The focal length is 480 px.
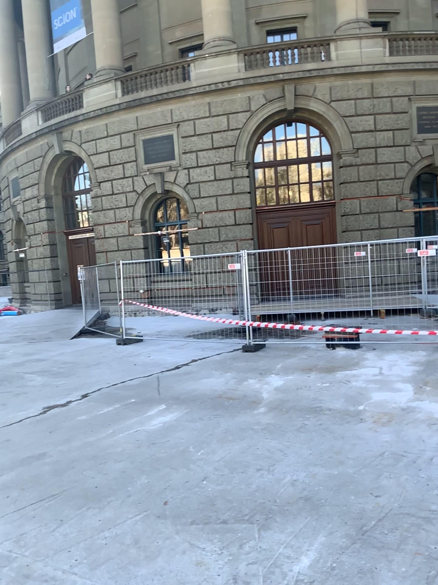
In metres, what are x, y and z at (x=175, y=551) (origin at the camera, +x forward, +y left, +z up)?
(2.73, 0.24, -1.49)

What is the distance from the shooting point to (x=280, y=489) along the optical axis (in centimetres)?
343

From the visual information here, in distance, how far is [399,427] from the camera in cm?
456

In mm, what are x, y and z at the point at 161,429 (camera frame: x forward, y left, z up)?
(4855, 563, -1439)

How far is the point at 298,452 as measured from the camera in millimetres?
4090

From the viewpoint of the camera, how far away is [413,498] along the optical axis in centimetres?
321

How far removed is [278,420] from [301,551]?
7.47 ft

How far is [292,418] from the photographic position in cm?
500

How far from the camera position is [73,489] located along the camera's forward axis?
358 centimetres

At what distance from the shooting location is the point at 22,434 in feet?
16.2

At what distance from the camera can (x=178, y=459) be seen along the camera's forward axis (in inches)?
160

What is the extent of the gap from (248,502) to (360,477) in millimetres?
895

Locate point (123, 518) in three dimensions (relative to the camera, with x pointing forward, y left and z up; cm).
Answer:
(311, 61, -150)

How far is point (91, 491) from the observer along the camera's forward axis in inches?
139
